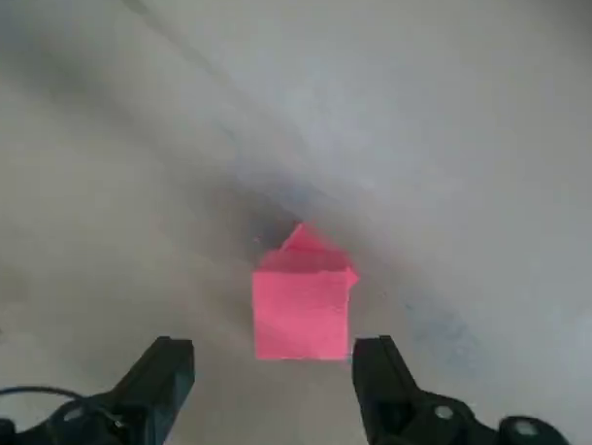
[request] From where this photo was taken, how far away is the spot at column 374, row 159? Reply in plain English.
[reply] Depth: 344 mm.
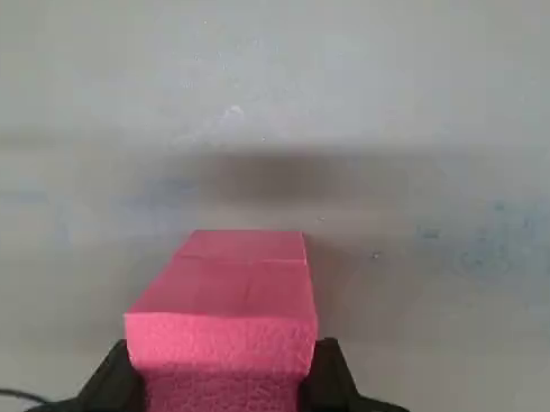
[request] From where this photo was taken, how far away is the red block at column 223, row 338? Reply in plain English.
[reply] Depth: 120 mm.
